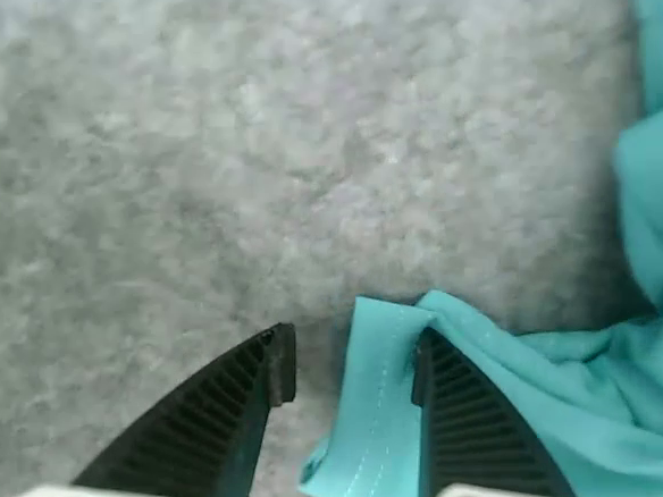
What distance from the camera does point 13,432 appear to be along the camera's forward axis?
13.7cm

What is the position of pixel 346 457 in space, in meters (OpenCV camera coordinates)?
(0.004, 0.051, 0.124)

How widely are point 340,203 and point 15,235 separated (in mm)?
73

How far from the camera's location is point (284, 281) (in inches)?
4.67

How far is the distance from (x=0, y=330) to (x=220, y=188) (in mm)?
67

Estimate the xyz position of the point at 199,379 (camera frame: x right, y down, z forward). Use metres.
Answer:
(-0.027, 0.026, 0.103)

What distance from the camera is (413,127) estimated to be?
0.10 meters

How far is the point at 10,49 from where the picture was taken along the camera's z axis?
0.10 meters

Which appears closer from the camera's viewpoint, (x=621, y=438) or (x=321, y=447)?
(x=621, y=438)

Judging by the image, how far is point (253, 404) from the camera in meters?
0.10

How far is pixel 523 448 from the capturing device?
0.282 feet

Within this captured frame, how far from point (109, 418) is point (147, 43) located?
94 mm

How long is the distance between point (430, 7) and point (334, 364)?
0.270 feet

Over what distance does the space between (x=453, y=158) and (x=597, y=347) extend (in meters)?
0.06

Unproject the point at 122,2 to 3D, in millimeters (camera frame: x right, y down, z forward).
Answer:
(-39, -46, 96)

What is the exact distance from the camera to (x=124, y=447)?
3.33 inches

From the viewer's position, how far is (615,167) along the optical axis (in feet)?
0.35

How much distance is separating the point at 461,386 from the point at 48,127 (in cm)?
9.9

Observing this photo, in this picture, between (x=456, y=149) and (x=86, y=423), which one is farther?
(x=86, y=423)

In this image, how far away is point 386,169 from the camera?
10.8 centimetres
